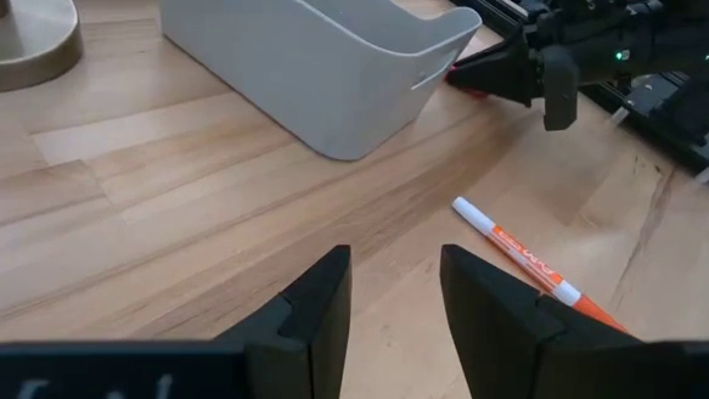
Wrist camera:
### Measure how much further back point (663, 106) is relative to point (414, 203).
approximately 19.4 cm

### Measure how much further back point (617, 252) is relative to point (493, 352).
approximately 20.6 cm

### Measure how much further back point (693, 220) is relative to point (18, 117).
approximately 15.9 cm

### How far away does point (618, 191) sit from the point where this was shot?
approximately 34.1 cm

